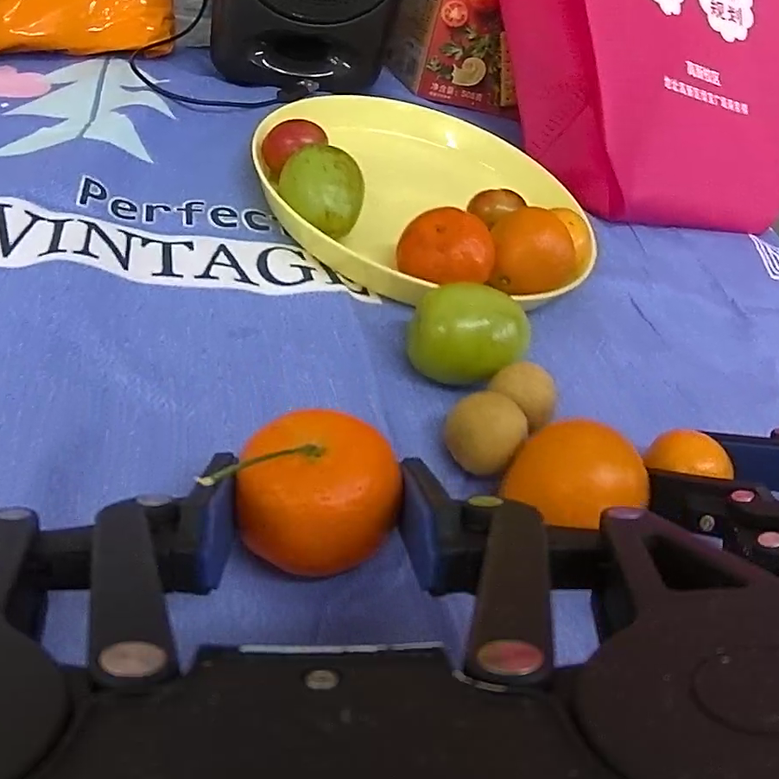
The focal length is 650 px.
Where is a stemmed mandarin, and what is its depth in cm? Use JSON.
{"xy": [317, 490], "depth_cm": 12.8}
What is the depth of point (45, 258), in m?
0.23
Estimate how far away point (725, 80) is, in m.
0.41
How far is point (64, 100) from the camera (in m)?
0.34
